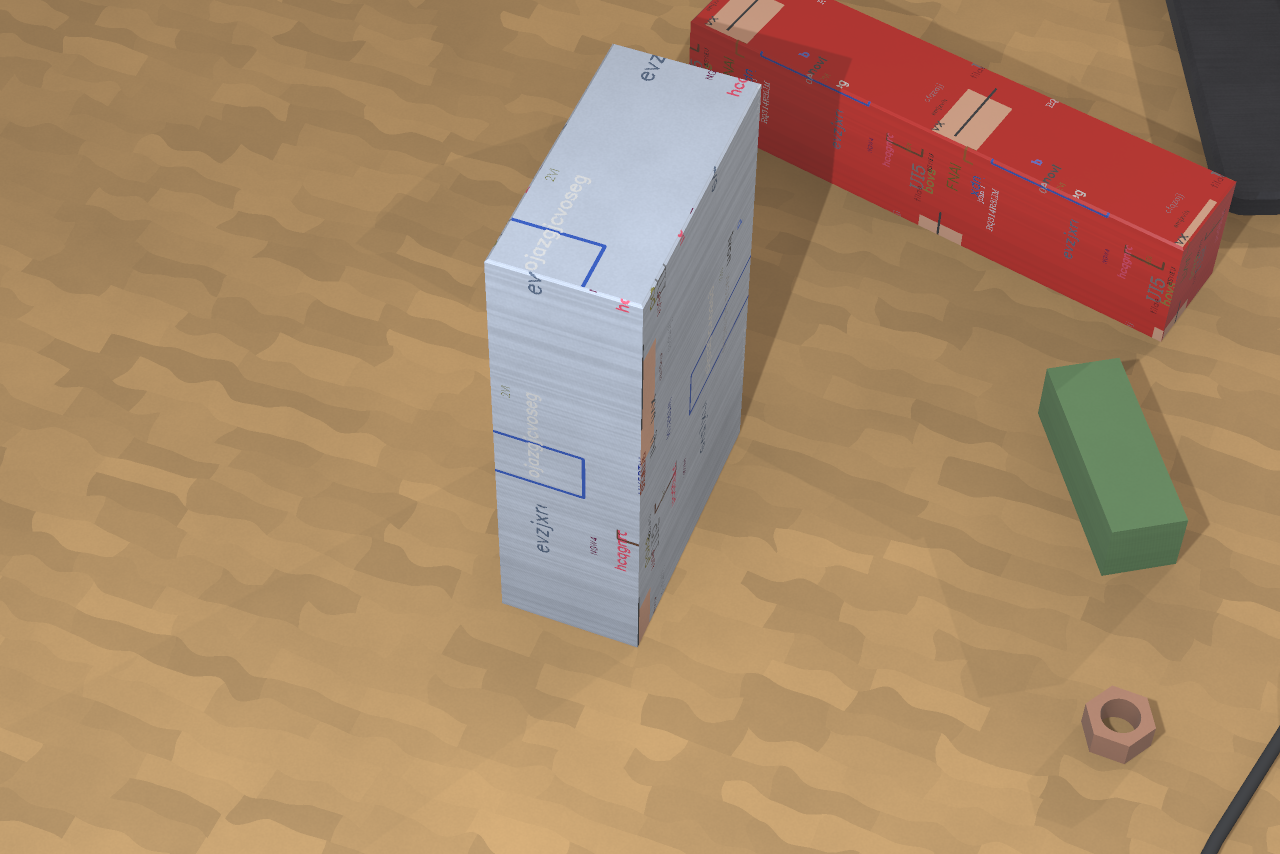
The nut @ (1124, 710) and the box @ (621, 339) are 21.1 cm apart.
Of the point at (286, 256) and the box @ (621, 339), the one in front from the camera's view is the box @ (621, 339).
The segment joining the point at (475, 45) and the block @ (1112, 467) has a length of 31.0 cm.
The actual distance between the point at (1027, 548) and the point at (188, 405) is close to 28.4 cm.
The distance between the lens and the nut @ (1124, 710) is 79.8 cm.
